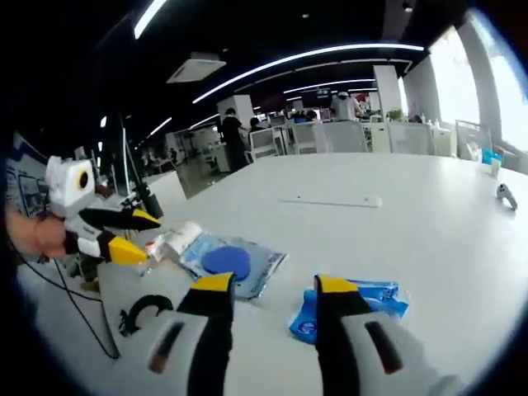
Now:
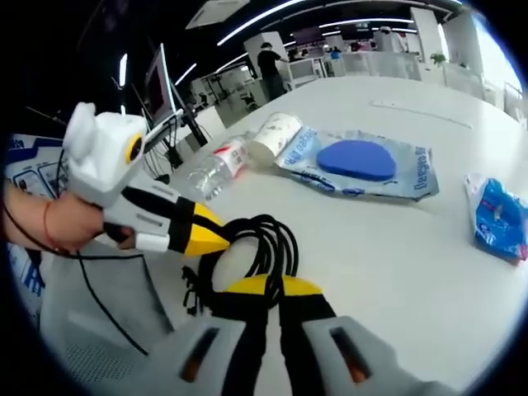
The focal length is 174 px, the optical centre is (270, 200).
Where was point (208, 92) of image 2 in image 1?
[179, 148]
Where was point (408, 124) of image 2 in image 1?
[297, 222]
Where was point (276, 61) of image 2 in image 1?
[239, 129]
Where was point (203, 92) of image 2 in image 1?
[174, 148]
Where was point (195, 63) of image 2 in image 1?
[171, 118]
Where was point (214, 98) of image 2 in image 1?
[184, 156]
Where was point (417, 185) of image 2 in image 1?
[253, 288]
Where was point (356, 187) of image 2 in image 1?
hidden
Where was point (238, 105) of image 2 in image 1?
[204, 167]
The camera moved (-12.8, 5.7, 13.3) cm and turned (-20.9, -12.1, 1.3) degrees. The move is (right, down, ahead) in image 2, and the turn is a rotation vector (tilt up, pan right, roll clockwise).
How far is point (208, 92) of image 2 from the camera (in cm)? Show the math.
In image 1: (179, 148)
Lens distortion: too large to triangulate
Estimated depth: about 445.8 cm
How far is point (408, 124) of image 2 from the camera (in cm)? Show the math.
In image 1: (297, 222)
Lens distortion: too large to triangulate
Estimated depth: about 23.5 cm
